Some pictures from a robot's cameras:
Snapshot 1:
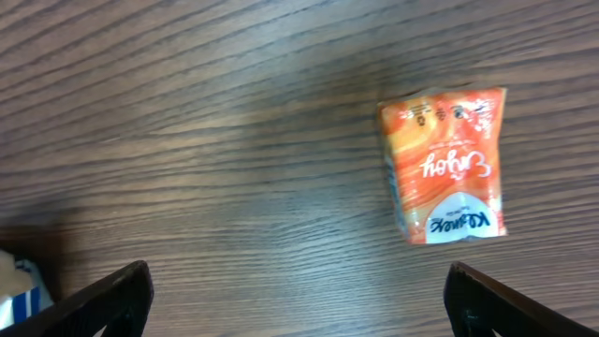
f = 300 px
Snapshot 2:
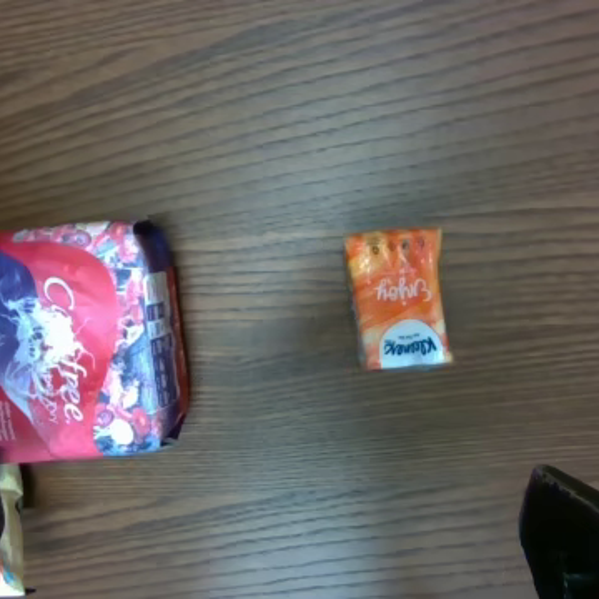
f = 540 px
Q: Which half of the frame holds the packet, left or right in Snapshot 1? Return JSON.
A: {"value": "right"}
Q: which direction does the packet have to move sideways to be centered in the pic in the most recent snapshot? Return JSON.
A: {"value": "left"}
